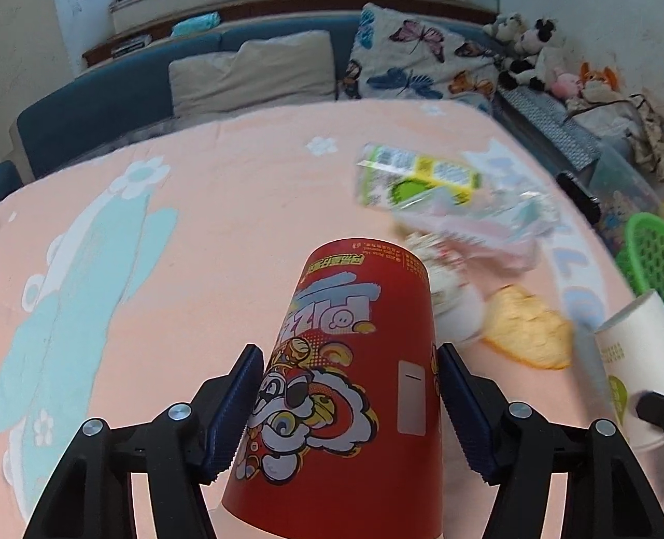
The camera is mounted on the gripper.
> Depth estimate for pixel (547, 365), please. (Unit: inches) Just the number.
7.7
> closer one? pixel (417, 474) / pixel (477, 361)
pixel (417, 474)
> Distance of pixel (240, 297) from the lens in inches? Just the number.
10.1
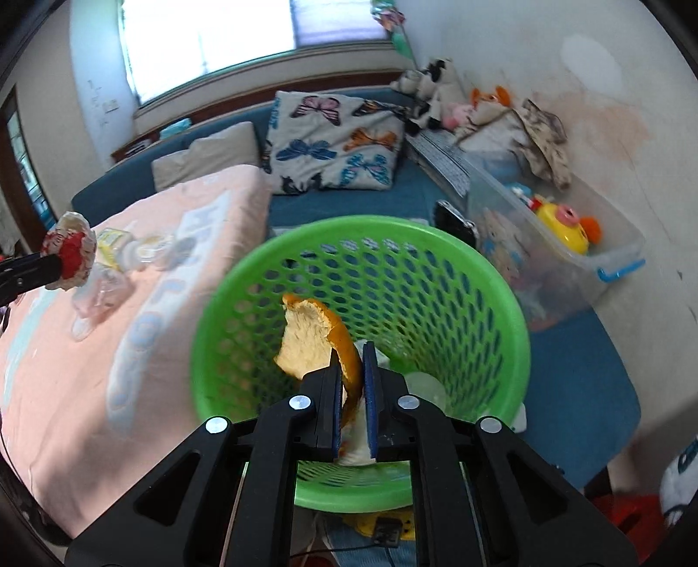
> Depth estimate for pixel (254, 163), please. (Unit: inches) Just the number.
42.8
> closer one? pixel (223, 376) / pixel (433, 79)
pixel (223, 376)
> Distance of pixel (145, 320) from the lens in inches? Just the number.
9.3
